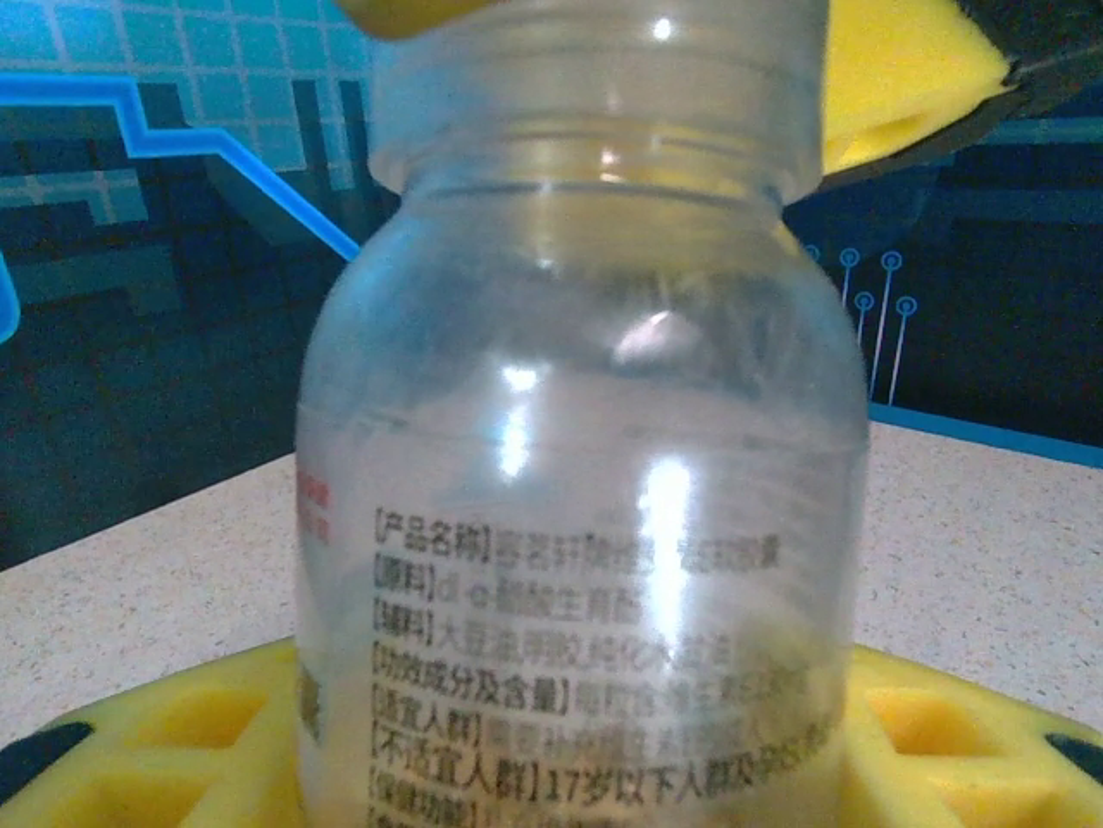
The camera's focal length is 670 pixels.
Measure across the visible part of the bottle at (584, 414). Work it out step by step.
True span ≈ 5.0 cm
Endpoints: (299, 414), (866, 414)
Span in the image = 866 - 299 = 567 px
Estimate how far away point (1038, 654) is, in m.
0.329
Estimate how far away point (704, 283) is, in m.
0.053
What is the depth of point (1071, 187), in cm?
50.1
